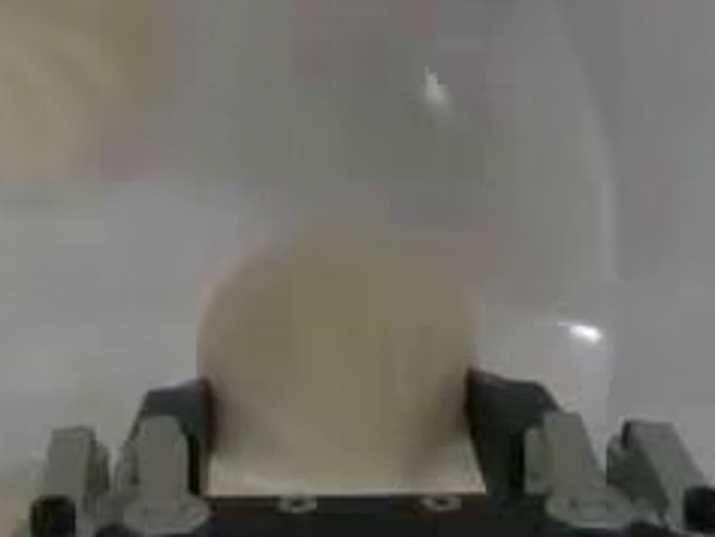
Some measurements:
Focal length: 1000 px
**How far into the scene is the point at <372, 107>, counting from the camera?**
around 0.269 meters

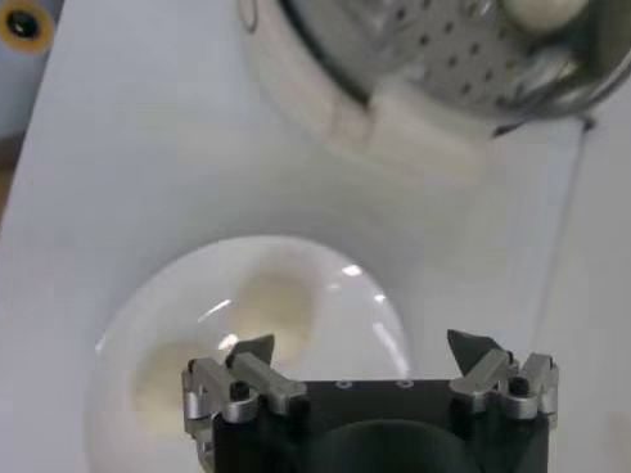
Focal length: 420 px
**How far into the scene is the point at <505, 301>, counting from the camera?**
around 0.515 meters

